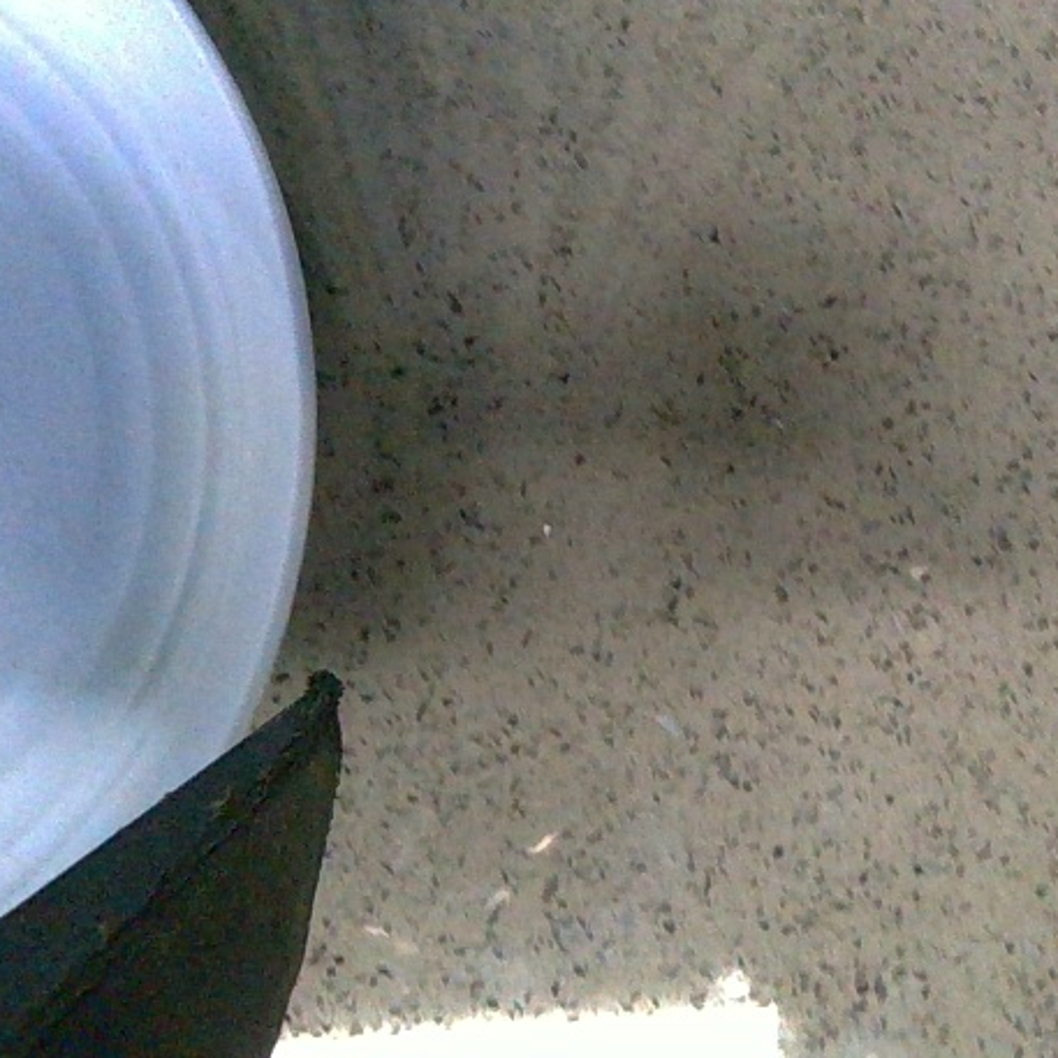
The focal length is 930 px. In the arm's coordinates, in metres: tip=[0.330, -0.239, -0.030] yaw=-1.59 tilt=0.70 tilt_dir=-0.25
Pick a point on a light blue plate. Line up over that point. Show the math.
Light blue plate: pixel (63, 410)
Going straight down, the gripper lands at: (611, 691)
Error right in the picture: about -0.091 m
Error up in the picture: about 0.043 m
Picture right, in the arm's axes = (cos(yaw), sin(yaw)) = (cos(-1.59), sin(-1.59)) = (-0.019, -1.000)
Picture up, in the arm's axes = (-sin(yaw), cos(yaw)) = (1.000, -0.019)
Move = error right * picture right + error up * picture up = -0.091 * (-0.019, -1.000) + 0.043 * (1.000, -0.019) = (0.045, 0.090) m
Target = tip + move = (0.330, -0.239) + (0.045, 0.090) = (0.375, -0.149) m
Distance to move = sqrt(0.045^2 + 0.090^2) = 0.101 m
Lined up before the move (within 0.02 m)? 0.101 >= 0.02, so no
